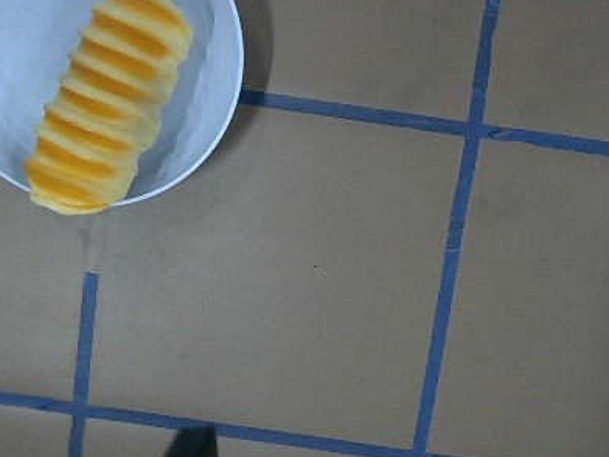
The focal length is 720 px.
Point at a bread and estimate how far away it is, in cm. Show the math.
Pixel: (111, 98)
Endpoints: (63, 78), (161, 124)
Apparent size = √((161 − 63)² + (124 − 78)²) = 108 px
Real size ≈ 6.4 cm
Distance from the camera = focal length × real size / apparent size = 720 × 6.4 / 108 = 42.7 cm
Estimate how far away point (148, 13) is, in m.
0.438
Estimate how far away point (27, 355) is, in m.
0.514
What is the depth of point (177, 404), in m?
0.518
